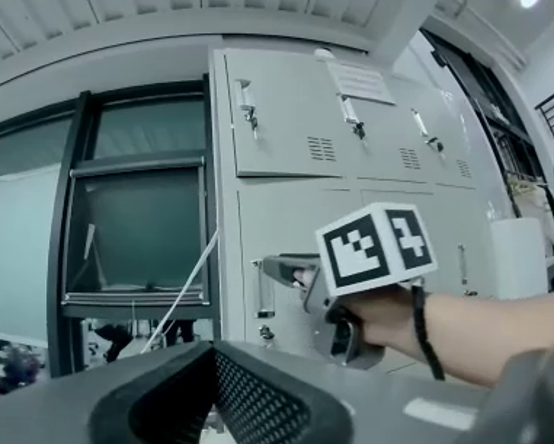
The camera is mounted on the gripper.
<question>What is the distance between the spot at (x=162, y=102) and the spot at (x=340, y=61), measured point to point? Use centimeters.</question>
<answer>approximately 135.5 centimeters</answer>
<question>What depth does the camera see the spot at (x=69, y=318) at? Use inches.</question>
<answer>approximately 32.3 inches</answer>
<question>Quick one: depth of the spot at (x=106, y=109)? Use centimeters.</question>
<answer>approximately 130.2 centimeters</answer>
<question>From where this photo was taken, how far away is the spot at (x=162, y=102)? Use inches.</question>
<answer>approximately 55.8 inches</answer>
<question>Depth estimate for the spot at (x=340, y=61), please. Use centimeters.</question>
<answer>approximately 67.8 centimeters</answer>
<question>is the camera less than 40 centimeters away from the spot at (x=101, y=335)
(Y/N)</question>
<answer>N</answer>
